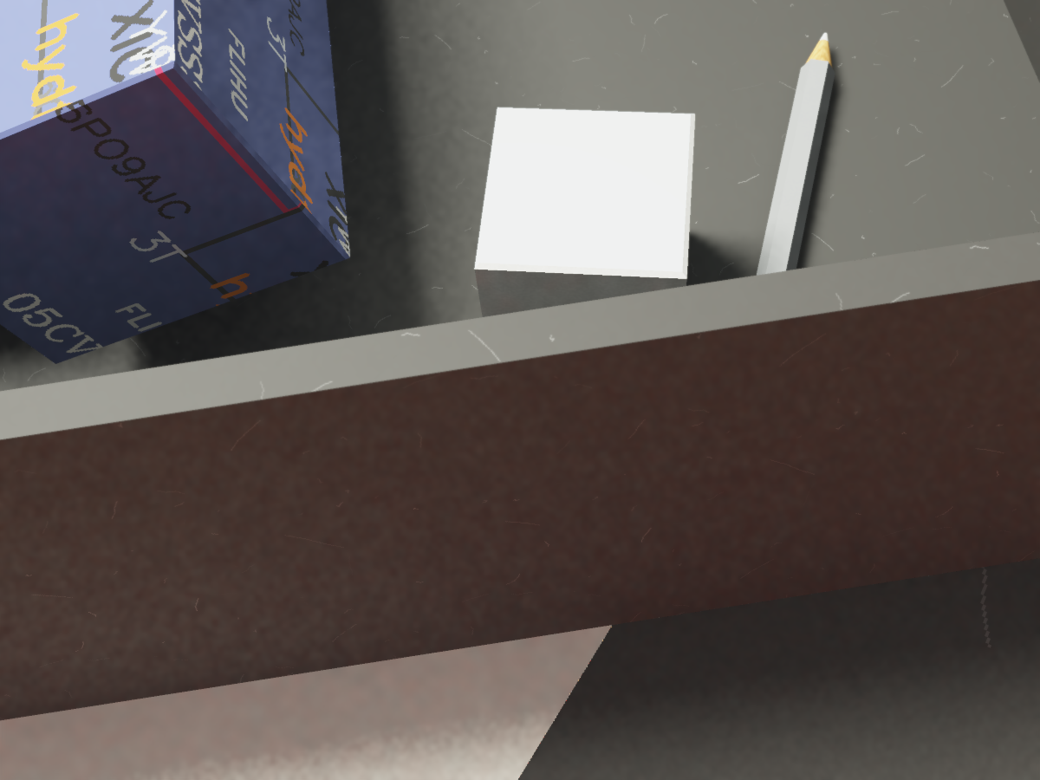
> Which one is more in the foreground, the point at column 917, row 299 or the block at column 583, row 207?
The point at column 917, row 299 is nearer the lens.
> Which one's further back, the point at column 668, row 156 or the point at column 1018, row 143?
The farther one is the point at column 1018, row 143.
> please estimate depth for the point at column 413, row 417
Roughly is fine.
Depth: 0.22 m.
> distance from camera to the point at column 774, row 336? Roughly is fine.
Close to 0.22 m.
